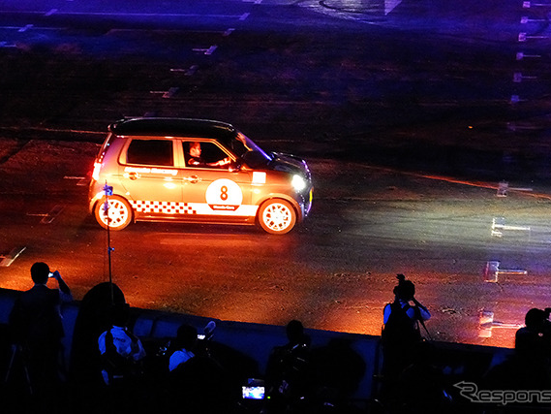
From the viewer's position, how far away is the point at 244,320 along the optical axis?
23968mm

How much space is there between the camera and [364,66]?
47351mm

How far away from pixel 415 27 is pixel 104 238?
86.7 feet

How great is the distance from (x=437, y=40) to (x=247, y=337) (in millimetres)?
32973

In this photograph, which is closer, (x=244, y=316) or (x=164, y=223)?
(x=244, y=316)

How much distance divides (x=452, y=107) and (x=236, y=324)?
73.0 feet

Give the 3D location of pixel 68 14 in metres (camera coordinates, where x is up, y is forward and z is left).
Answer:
(6.15, 58.92, 6.61)

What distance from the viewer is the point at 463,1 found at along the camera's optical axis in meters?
59.3

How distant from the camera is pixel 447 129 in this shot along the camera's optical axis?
127 ft

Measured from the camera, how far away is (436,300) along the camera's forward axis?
24.9 metres

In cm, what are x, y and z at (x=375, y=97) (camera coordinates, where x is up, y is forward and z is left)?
(254, 4291, -232)

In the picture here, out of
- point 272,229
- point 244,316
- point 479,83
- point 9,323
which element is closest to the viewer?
point 9,323

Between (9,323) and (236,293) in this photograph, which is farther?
(236,293)

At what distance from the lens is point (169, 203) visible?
29.3m

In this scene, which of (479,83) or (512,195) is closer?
(512,195)

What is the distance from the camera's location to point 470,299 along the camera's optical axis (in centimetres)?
2491

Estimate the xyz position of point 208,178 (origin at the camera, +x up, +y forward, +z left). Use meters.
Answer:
(0.44, 29.03, 1.05)

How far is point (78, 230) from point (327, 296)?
592 cm

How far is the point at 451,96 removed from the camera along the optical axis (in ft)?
140

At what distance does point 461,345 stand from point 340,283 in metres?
7.47

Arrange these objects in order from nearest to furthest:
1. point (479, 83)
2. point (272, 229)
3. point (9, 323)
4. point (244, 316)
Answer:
point (9, 323) → point (244, 316) → point (272, 229) → point (479, 83)

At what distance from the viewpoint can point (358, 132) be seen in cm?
3872

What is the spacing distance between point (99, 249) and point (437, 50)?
894 inches
